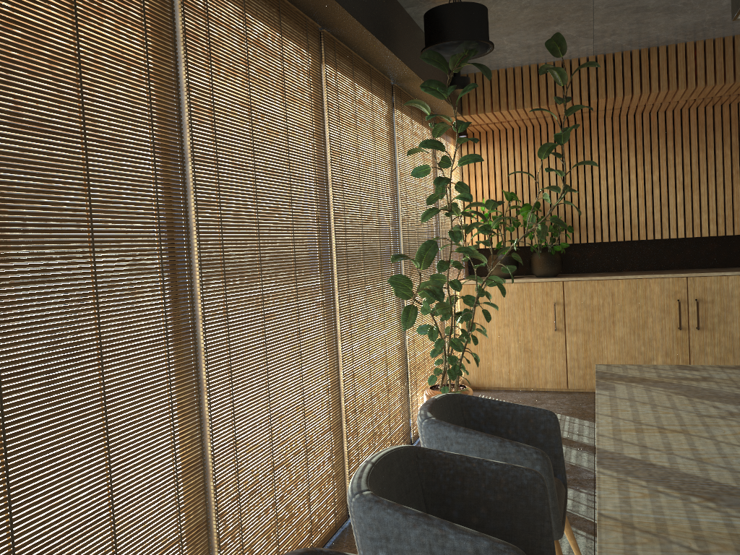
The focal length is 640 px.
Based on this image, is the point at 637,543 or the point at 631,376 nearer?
the point at 637,543

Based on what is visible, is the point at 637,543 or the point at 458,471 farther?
the point at 458,471

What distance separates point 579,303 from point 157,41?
5.68 metres

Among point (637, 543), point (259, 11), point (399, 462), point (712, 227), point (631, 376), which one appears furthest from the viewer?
point (712, 227)

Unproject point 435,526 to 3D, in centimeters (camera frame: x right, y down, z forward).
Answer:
(20, 75, 194)

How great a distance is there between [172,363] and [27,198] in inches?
33.0

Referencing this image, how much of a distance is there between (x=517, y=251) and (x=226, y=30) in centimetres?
575

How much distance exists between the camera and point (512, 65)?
653cm

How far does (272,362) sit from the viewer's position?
3165 millimetres

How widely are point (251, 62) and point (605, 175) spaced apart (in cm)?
546

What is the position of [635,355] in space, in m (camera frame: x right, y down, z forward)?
(2.85, 0.84, 6.87)

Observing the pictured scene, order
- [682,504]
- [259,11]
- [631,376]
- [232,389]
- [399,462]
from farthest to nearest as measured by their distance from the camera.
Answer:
1. [631,376]
2. [259,11]
3. [232,389]
4. [399,462]
5. [682,504]

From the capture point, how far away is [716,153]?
704 cm

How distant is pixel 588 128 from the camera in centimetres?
745

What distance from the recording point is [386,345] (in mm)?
4885

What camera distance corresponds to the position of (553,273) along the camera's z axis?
7278 millimetres

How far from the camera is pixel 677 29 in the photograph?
18.6 ft

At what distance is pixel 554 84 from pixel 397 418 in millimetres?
3844

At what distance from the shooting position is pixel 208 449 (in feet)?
8.74

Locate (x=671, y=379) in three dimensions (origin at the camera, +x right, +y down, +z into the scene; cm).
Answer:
(161, 54, 343)

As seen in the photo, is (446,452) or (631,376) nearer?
(446,452)

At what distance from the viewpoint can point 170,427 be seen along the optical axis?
2.41 metres

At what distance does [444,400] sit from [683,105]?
5403mm
